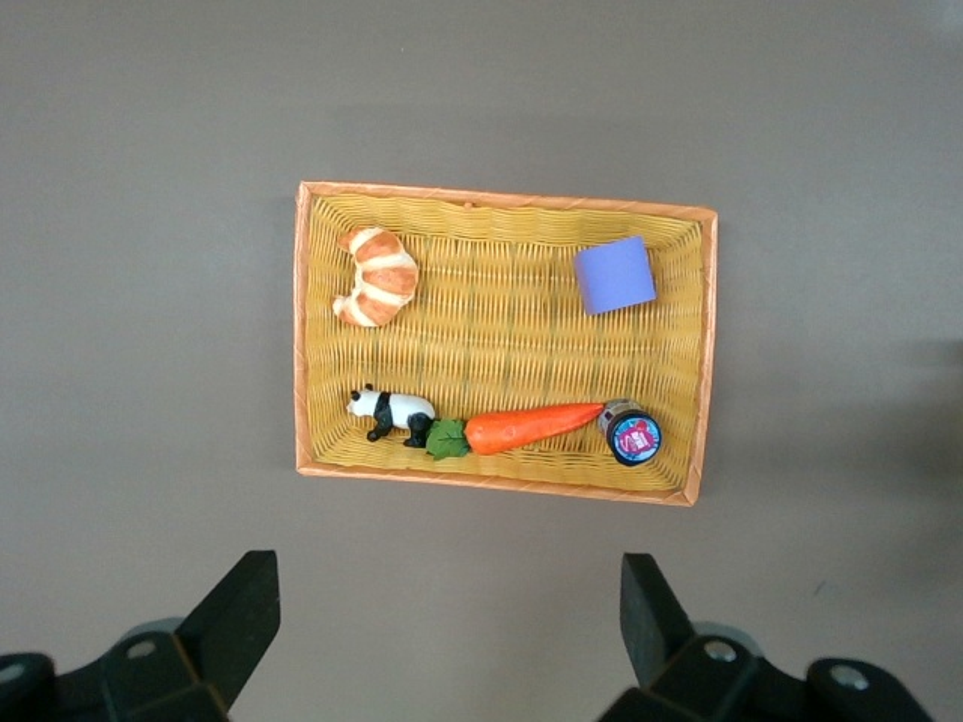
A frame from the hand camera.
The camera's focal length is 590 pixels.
The approach-axis offset between the TCP and the tray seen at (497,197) is thirty-nine centimetres.
To point right at the tray, I need to shift two centimetres right and nineteen centimetres up.
